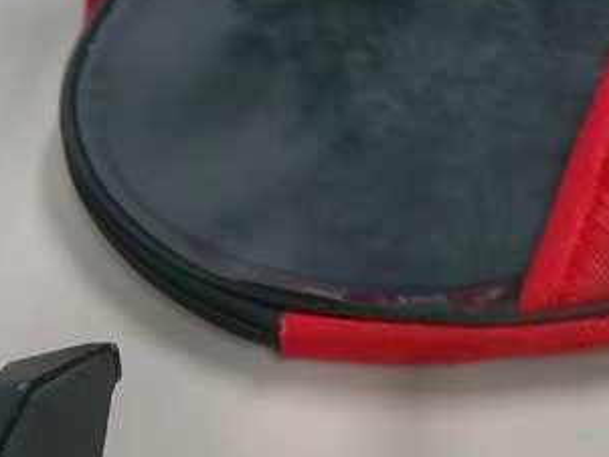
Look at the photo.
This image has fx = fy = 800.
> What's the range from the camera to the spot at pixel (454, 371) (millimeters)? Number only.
178
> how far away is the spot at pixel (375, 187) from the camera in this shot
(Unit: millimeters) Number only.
202
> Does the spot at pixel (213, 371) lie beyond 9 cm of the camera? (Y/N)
Y
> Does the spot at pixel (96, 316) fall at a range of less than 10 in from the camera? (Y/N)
Y
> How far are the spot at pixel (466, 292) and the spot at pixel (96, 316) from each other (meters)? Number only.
0.092
